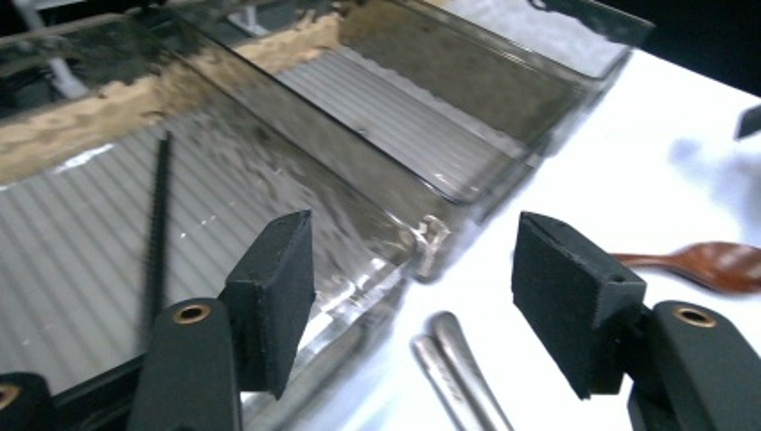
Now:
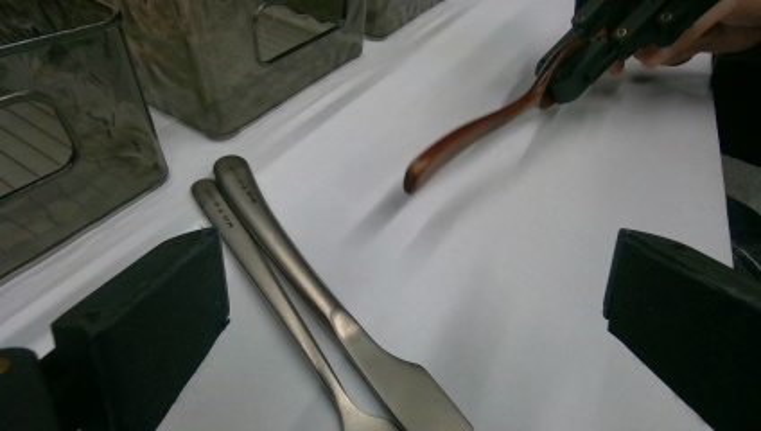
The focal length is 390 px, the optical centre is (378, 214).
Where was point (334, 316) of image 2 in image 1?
out of view
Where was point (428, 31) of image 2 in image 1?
[592, 144]
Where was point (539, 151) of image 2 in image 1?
hidden
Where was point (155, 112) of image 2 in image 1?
hidden
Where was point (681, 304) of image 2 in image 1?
on the gripper
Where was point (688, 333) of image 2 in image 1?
on the gripper
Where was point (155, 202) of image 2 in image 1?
[383, 353]
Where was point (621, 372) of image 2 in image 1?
out of view
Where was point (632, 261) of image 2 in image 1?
on the gripper
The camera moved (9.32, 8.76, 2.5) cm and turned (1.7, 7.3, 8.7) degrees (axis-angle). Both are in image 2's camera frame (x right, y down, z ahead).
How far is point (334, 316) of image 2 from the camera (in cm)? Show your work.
In image 1: out of view, so can't triangulate
Depth by eye ≈ 14.8 cm
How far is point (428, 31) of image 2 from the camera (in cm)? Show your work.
In image 1: (592, 144)
Lens distortion: small
Corrected for the turn = (592, 144) rotated by (-1.7, -7.3, -8.7) degrees = (519, 134)
Parallax in y = 134 − 31 = 103 px
Pixels from centre = 134 − 214 = -80 px
Depth = (focal length × move down − pixels from centre × move ahead) / parallax = (390 × 8.76 − (-80) × 2.5) / 103 = (3416.4 − (-200)) / 103 = 3616.4 / 103 = 35.1 cm
